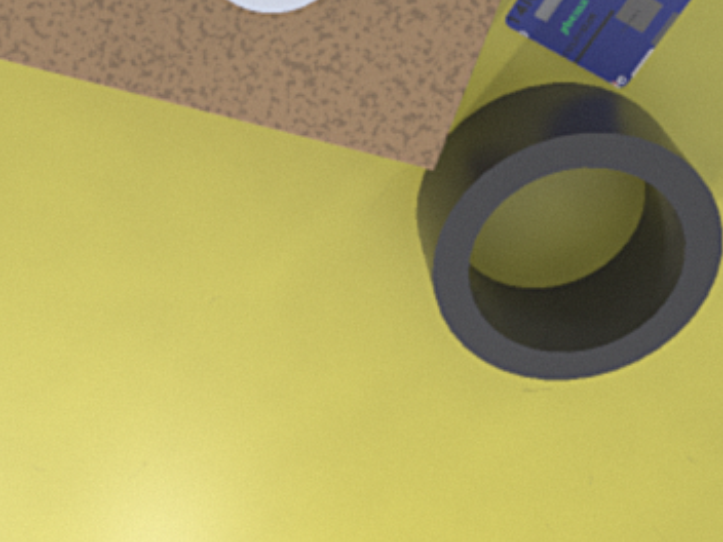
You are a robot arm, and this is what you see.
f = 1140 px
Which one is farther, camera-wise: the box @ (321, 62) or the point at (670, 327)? The point at (670, 327) lies farther out.
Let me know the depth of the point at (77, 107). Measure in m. Around 0.428 metres.
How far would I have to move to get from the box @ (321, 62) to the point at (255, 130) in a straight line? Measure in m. Estimated: 0.065 metres.
